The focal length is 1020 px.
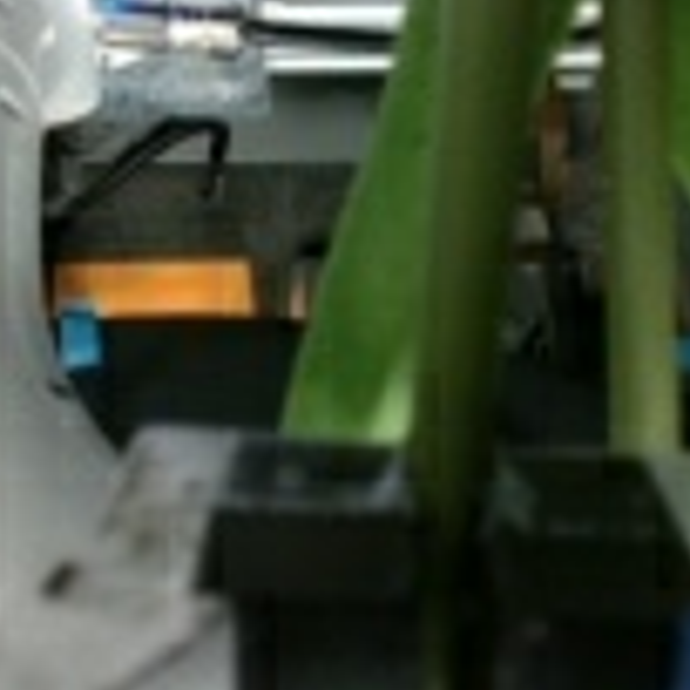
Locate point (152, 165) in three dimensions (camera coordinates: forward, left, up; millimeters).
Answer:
(2025, 372, 347)

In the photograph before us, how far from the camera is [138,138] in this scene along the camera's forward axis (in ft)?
5.440

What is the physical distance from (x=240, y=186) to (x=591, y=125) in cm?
69.7

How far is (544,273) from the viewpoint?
1898mm

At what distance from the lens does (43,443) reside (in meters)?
0.282

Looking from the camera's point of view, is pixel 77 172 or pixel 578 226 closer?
pixel 77 172

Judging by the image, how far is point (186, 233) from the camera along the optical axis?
2.201 m

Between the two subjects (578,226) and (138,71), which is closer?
(138,71)

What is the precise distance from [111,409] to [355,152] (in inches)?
31.63

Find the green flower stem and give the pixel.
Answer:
(476, 280)

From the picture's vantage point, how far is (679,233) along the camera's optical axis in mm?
1203

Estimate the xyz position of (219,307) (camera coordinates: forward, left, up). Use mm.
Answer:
(2265, 274, 81)

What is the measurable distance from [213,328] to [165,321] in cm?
5.8

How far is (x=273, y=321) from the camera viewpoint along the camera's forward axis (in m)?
1.083

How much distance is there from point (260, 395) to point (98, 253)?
133.5 centimetres

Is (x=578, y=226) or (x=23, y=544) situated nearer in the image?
(x=23, y=544)

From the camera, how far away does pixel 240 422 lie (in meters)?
1.000

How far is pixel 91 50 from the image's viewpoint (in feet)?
1.476
